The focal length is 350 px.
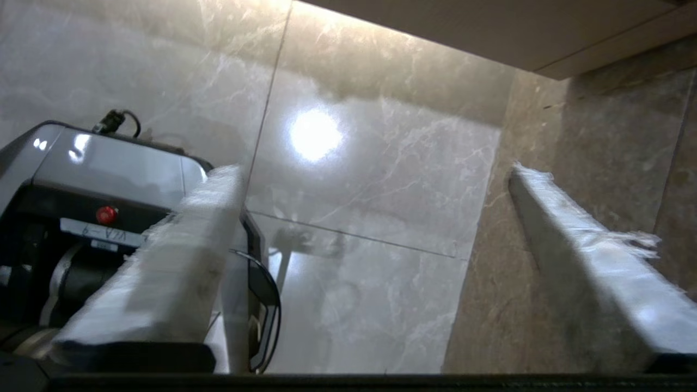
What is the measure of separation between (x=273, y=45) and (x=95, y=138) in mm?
441

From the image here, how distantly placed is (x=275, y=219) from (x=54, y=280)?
1.414 ft

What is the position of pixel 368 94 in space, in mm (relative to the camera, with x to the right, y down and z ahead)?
(44, -252, 859)

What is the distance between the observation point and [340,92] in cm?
85.0

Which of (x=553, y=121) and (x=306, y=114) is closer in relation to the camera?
(x=553, y=121)

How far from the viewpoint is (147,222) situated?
22.48 inches

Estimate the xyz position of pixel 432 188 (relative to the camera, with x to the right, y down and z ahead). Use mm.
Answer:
(211, -23, 897)

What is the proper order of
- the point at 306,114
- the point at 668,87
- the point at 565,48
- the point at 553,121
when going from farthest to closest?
1. the point at 306,114
2. the point at 553,121
3. the point at 565,48
4. the point at 668,87

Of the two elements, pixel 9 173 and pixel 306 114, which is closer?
pixel 9 173

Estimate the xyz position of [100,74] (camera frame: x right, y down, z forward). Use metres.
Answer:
(-0.568, -0.277, 0.781)

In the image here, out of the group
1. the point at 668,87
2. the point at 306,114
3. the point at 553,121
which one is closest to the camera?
the point at 668,87

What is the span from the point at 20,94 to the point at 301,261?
28.84 inches

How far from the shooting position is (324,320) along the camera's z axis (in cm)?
89.4

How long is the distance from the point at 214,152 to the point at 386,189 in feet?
1.397

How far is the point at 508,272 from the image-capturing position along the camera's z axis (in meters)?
0.750

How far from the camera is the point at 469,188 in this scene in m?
0.909

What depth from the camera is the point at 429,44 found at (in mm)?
870

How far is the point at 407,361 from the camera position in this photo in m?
0.934

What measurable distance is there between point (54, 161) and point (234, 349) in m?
0.429

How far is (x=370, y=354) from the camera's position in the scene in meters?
0.920

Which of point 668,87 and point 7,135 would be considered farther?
point 7,135

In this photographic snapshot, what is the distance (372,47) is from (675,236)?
0.688 m

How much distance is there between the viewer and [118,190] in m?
0.564
